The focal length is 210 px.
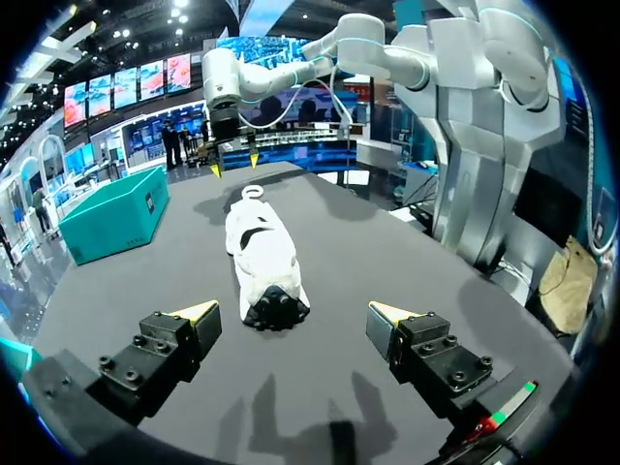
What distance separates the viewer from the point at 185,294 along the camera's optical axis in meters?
0.280

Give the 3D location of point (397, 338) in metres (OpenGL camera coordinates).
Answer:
(0.039, -0.044, -0.071)

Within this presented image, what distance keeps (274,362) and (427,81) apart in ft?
2.522

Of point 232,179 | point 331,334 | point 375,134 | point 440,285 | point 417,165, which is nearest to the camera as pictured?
point 331,334

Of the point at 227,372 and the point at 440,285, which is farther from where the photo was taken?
the point at 440,285

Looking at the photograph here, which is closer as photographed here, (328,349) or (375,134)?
(328,349)

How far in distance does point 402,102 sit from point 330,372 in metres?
0.770

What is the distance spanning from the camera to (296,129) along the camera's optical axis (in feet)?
8.308

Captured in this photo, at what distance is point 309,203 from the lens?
569 millimetres

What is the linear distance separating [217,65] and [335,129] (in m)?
2.648

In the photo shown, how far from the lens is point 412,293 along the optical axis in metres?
0.273

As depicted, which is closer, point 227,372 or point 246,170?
point 227,372

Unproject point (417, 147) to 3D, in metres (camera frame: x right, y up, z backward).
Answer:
(1.333, 0.993, -2.000)

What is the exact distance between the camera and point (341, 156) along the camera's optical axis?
2.838 metres

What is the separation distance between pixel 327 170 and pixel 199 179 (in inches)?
89.02

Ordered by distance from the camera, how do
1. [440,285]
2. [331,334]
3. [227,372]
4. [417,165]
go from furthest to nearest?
[417,165] → [440,285] → [331,334] → [227,372]

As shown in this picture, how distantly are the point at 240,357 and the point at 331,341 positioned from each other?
11.0cm

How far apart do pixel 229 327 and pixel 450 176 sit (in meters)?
0.792

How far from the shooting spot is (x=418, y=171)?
1.073 metres

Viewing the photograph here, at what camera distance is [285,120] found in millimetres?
2476

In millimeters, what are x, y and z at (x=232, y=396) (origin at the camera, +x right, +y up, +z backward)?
(-74, -173, -154)

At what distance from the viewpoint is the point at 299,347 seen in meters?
0.214

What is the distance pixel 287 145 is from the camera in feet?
8.404
